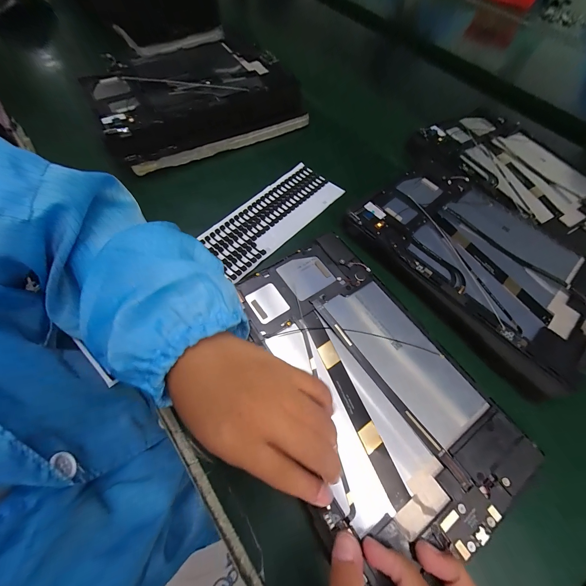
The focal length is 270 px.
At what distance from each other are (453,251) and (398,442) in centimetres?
18.9

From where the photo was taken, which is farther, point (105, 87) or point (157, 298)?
point (105, 87)

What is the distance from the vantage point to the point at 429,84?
115.2 centimetres

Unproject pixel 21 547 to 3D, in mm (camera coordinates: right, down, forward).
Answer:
(-152, 143, 152)

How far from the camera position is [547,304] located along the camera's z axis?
248 mm

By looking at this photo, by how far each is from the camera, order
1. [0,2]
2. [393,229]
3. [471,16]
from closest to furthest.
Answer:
[393,229]
[0,2]
[471,16]

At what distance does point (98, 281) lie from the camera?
0.18 metres

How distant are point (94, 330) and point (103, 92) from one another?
1.001 ft

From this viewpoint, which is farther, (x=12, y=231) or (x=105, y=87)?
(x=105, y=87)

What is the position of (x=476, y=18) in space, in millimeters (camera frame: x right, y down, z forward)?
(496, -744, 732)

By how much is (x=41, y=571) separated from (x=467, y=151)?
0.56m

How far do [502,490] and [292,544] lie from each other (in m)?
0.14

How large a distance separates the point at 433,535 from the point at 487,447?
68 mm

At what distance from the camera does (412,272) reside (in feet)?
0.85

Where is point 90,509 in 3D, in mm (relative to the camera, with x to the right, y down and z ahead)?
(-148, 158, 197)

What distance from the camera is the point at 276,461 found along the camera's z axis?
0.15 meters

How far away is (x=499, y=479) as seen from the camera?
0.18 meters

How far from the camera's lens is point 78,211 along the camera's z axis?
188 millimetres

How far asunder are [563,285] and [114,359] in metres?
0.38

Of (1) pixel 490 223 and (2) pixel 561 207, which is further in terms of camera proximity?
(2) pixel 561 207

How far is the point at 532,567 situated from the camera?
7.13 inches

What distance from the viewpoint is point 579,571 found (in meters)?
0.18

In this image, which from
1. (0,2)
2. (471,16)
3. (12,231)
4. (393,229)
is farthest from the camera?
(471,16)
